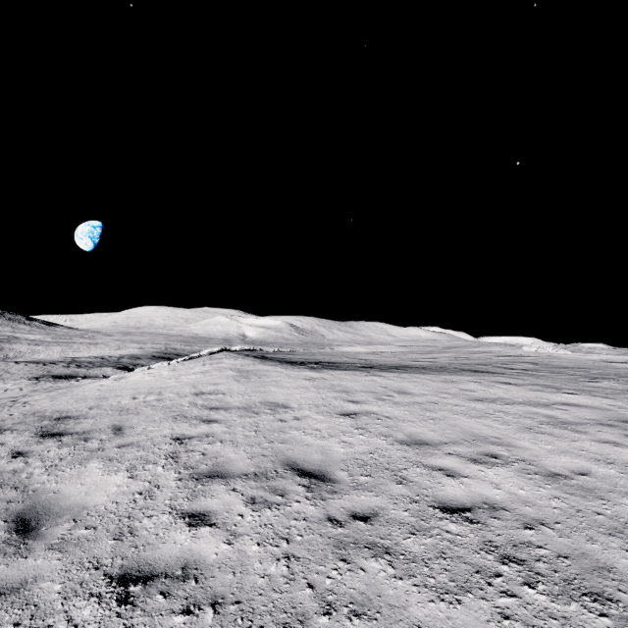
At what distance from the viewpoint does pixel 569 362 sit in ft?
56.1

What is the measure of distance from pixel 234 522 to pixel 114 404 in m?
9.21

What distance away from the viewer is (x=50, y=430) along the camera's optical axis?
347 inches

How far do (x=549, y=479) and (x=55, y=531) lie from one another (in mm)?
7540

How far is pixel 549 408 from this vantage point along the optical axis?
29.0 ft

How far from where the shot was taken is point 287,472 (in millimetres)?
5598

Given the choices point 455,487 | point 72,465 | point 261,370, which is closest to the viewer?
point 455,487

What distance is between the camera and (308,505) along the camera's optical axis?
15.1 feet

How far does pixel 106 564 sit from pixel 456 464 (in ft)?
17.9

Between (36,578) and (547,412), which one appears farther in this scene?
(547,412)

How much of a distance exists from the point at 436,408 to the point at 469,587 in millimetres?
6008

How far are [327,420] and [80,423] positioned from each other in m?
7.31

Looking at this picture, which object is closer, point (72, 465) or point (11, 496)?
point (11, 496)

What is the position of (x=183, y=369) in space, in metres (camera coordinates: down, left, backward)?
(2.94, 6.94, -16.62)

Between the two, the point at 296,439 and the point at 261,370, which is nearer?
the point at 296,439

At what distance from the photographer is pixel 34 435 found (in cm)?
847

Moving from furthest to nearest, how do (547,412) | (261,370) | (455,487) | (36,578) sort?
1. (261,370)
2. (547,412)
3. (455,487)
4. (36,578)

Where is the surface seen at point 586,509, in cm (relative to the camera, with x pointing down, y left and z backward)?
(277, -386, -445)

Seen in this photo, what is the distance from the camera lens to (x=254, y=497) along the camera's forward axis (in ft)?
15.9

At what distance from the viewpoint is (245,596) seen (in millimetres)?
3125

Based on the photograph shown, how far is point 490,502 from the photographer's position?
464 centimetres

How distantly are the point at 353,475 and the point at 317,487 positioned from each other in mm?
731

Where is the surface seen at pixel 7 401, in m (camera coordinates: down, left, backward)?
(4.54, 15.85, -16.23)
